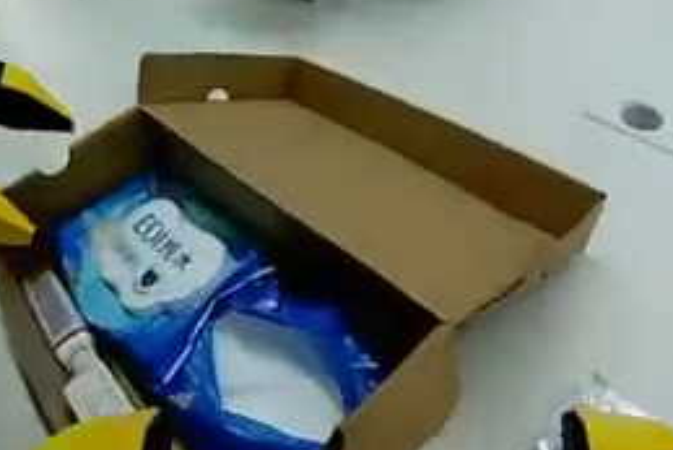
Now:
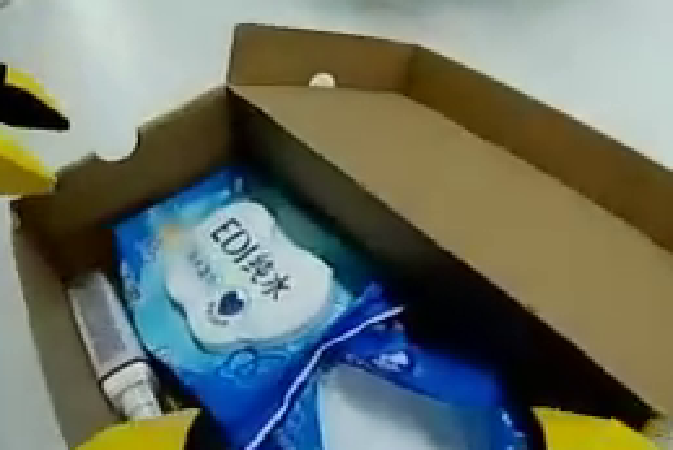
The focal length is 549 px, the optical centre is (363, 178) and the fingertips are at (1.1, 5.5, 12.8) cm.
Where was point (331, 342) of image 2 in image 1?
[221, 294]
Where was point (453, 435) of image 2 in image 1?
[309, 356]
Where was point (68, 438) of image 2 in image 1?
[34, 396]
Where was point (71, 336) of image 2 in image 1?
[29, 319]
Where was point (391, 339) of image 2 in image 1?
[267, 291]
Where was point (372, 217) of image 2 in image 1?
[251, 203]
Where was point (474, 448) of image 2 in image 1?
[325, 364]
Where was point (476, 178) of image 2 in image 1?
[343, 165]
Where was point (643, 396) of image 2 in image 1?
[436, 312]
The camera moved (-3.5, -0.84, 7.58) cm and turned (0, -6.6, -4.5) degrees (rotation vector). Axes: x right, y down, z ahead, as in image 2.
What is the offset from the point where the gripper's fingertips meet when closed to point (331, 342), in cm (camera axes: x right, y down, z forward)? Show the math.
In image 1: (221, 294)
Lens distortion: small
Without the rotation = (221, 294) rotated by (0, 6.6, 4.5) degrees = (278, 282)
Parallax in y = 282 - 342 = -60 px
Pixels from centre = 282 - 178 = 104 px
Depth = (focal length × move down - pixels from centre × move ahead) / parallax = (549 × (-0.84) - 104 × 7.58) / (-60) = (-461.16 - 788.32) / (-60) = -1249.48 / (-60) = 20.8 cm
Right of the camera ≈ -1.3 cm
Down from the camera ≈ 6.4 cm
From the fingertips = (right, down, depth) - fingertips = (-1.3, 6.4, 20.8) - (1.1, 5.5, 12.8) = (-2.4, 0.9, 8.0) cm
Between the fingers? no
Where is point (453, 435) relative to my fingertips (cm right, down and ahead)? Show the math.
In image 1: (309, 356)
Lens distortion: too large to triangulate
Estimated depth ≈ 18.2 cm
Right of the camera ≈ 3.3 cm
Down from the camera ≈ 9.4 cm
From the fingertips = (right, down, depth) - fingertips = (3.3, 9.4, 18.2) - (1.1, 5.5, 12.8) = (2.2, 3.9, 5.4) cm
Between the fingers? no
